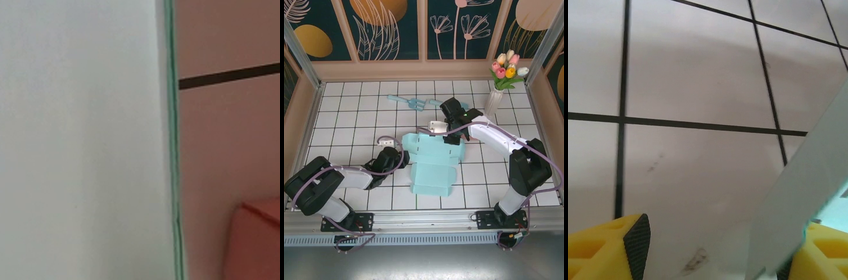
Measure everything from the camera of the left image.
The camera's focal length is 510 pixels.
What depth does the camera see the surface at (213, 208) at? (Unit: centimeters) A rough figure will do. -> 20 centimeters
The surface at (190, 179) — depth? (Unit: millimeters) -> 195 millimeters
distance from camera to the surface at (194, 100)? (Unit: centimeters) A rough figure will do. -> 19 centimeters
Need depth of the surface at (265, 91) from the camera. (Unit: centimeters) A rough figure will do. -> 20 centimeters
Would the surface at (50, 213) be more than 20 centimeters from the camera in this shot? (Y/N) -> N
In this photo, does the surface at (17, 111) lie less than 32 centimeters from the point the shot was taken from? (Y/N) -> Y
